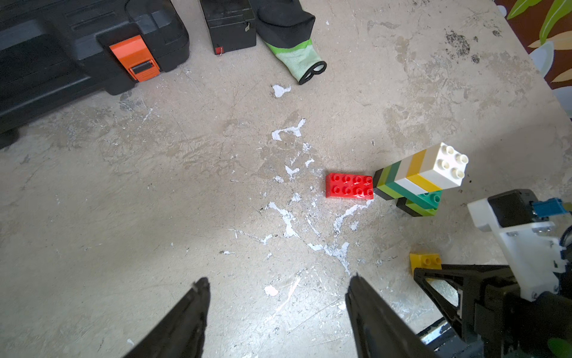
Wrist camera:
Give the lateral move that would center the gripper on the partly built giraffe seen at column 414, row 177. Maybe 5.7 in right.
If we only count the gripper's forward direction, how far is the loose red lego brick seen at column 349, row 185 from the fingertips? 7.3 in or so.
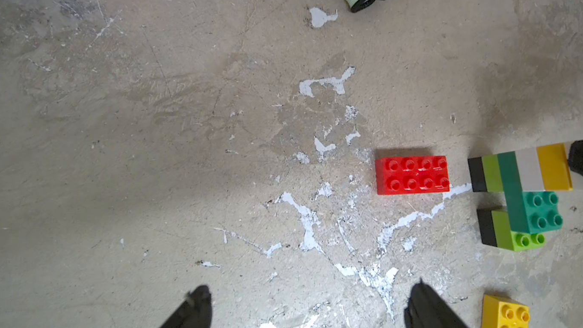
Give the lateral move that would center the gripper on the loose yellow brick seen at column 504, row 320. Maybe 6.6 in right.
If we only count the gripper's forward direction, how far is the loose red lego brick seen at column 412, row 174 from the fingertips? 6.2 in or so.
